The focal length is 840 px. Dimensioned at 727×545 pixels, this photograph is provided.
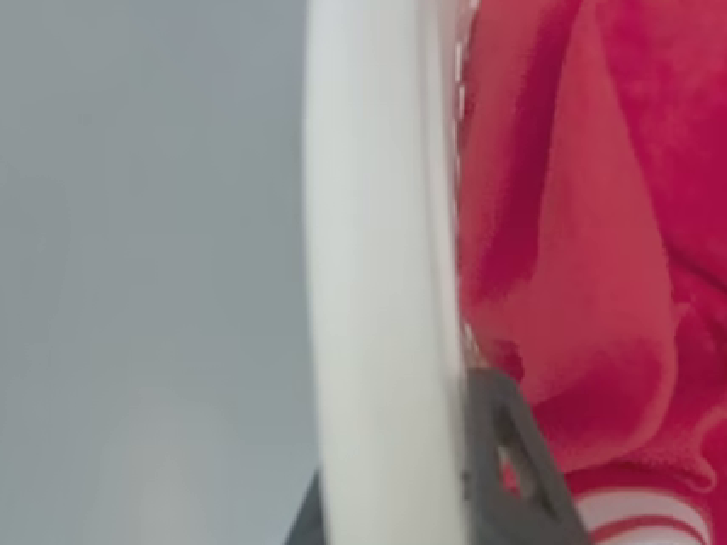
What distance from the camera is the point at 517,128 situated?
123mm

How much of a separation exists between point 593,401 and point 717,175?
0.137 feet

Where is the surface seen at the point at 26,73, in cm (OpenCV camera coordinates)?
(-9.6, -5.7, 24.6)

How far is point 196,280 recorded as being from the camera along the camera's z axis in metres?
0.233

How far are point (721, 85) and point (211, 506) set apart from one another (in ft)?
0.544

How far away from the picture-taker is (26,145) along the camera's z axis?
24.3 cm

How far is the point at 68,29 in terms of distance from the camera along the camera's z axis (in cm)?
24.7

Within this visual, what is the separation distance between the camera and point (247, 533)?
22.2 cm

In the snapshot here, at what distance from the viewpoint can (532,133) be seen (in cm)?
12.3

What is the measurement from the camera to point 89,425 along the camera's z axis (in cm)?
23.0

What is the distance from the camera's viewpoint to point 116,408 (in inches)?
9.07

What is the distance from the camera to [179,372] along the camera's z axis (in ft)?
0.756

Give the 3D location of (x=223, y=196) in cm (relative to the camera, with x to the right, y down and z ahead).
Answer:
(-3.9, -2.1, 23.6)

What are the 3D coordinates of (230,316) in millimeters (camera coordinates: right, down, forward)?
(-36, 12, 231)

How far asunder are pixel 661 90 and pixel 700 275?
32mm
